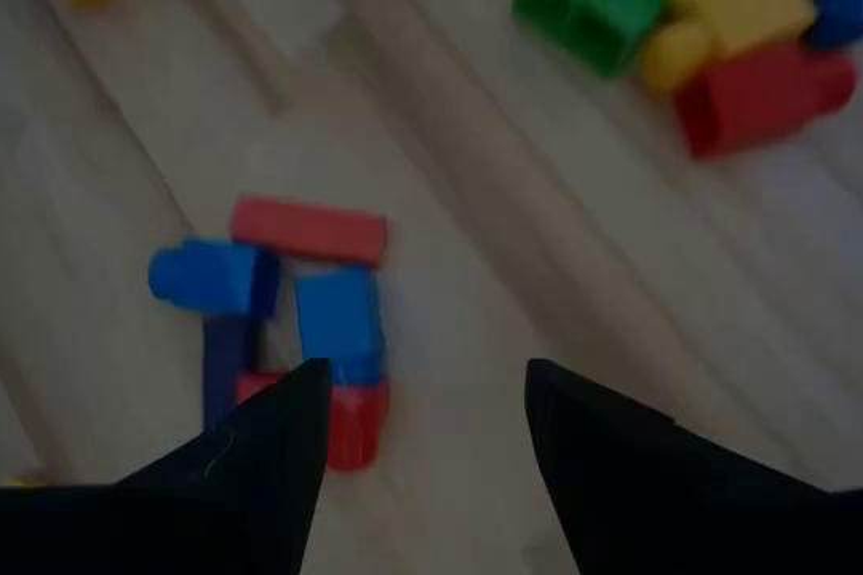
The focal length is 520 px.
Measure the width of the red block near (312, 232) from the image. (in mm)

Around 24 millimetres, I'd say.

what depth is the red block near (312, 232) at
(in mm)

252 millimetres from the camera.

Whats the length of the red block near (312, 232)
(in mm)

Around 77 millimetres long.

